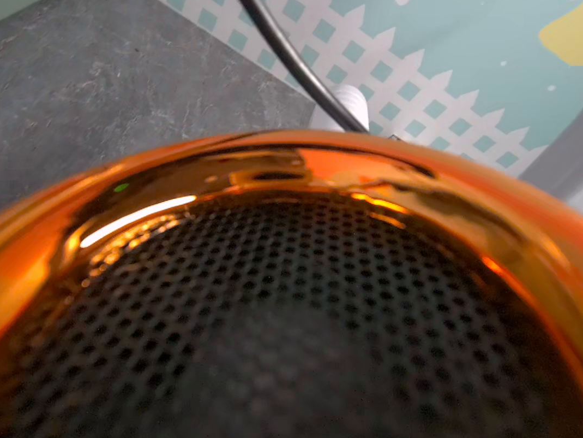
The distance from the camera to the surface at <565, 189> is 32 cm.
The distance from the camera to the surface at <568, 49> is 55 cm.
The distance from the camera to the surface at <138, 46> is 47 cm.
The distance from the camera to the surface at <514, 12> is 52 cm.
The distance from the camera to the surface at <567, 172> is 31 cm.
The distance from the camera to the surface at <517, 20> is 53 cm.
